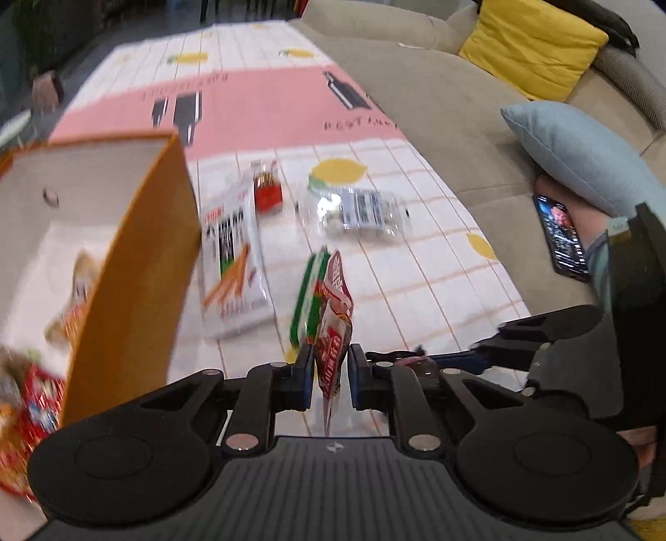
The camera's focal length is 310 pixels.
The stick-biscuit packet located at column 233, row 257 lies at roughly 23.6 cm from the camera.
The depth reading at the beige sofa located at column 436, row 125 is 45.6 cm.
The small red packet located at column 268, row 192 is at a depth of 27.4 cm.
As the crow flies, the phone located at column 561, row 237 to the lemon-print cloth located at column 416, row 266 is 25.9 cm.
